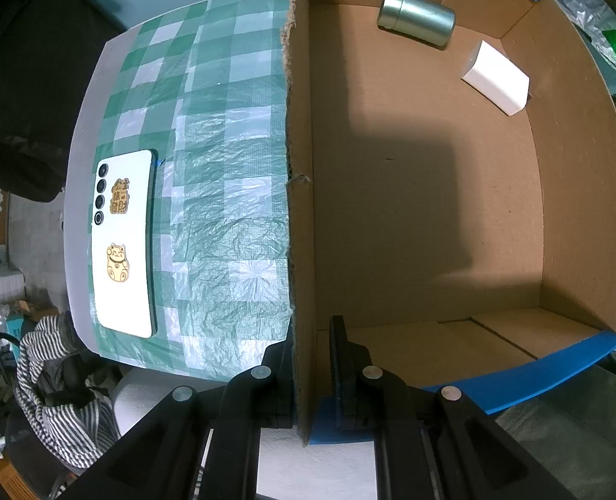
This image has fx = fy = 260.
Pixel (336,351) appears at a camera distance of nine centimetres.
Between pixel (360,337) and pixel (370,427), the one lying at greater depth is pixel (360,337).
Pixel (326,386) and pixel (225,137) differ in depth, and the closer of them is pixel (326,386).
